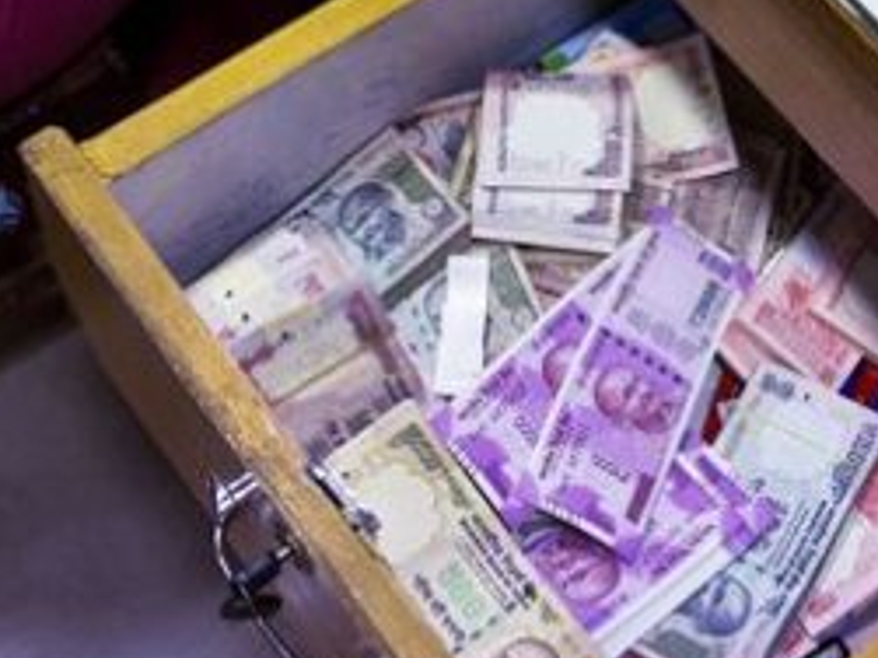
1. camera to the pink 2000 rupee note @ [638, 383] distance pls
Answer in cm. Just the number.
97.9
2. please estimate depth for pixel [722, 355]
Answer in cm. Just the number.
102.6
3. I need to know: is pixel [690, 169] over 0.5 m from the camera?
yes
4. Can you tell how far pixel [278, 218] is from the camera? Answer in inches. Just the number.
40.7
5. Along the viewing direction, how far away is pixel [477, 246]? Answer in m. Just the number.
1.042
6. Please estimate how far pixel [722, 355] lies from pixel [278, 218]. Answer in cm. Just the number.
24.1
